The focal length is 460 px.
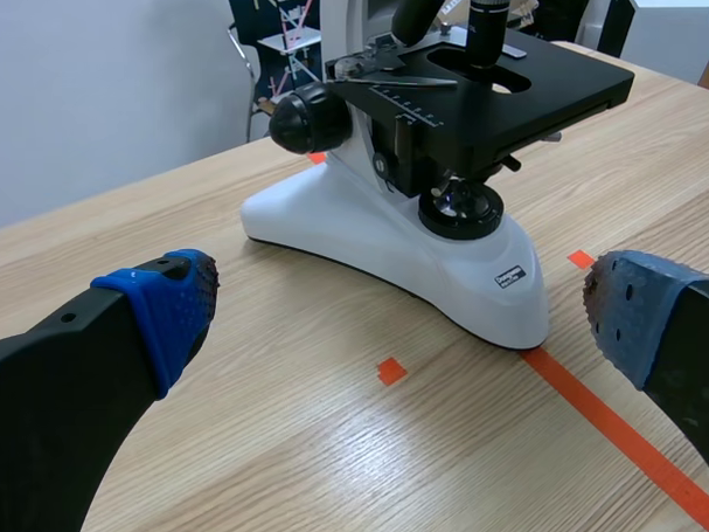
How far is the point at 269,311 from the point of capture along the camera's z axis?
15.74 inches

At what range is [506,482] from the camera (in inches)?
11.19

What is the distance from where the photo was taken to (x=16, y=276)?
0.455 meters

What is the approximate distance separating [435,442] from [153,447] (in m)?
0.194

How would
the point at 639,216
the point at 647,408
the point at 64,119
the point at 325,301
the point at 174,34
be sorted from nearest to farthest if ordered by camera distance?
the point at 647,408, the point at 325,301, the point at 639,216, the point at 64,119, the point at 174,34

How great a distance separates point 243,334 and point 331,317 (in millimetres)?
74

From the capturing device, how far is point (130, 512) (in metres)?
0.287

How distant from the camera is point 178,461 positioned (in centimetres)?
30.9

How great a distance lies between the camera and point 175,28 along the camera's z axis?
135.2 centimetres

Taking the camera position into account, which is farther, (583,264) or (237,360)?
(583,264)

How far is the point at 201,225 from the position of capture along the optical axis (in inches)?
19.51

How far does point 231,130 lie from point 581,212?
132.9 centimetres

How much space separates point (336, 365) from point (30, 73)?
1.235 meters

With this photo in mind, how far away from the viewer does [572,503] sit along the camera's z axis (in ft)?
0.894

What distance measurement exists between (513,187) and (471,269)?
216 mm

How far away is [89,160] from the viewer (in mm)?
1270

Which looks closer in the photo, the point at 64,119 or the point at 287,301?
the point at 287,301

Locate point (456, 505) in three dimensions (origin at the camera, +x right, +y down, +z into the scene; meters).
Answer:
(0.063, 0.148, 0.277)

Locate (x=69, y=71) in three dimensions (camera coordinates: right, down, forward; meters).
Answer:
(-0.728, -0.496, 1.189)

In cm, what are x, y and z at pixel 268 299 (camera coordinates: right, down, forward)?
(-7.7, 3.0, 41.0)

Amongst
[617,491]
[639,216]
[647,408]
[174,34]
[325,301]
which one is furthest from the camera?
[174,34]

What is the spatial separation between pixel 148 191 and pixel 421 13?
0.408 meters

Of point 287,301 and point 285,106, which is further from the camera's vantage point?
point 287,301
